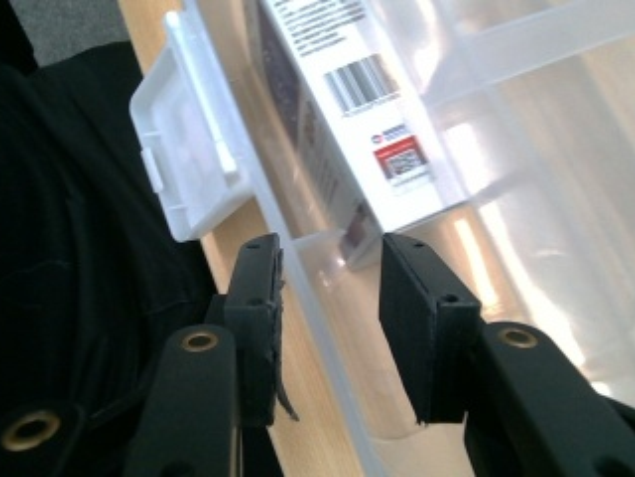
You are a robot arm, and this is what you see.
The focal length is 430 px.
Compared with the spot at pixel (610, 195), is the barcode near (362, 84) closer to the camera? (yes/no)
yes
How far away from the viewer does the white latch near (187, 169) sit, in millimeters?
167 millimeters
Tell me whether the spot at pixel (6, 380) is closer to the camera than the spot at pixel (215, 317). (yes/no)
no
If I drew a straight line from the white latch near (187, 169) to the barcode near (362, 84), how long would it be, in millimeters?
73 millimeters
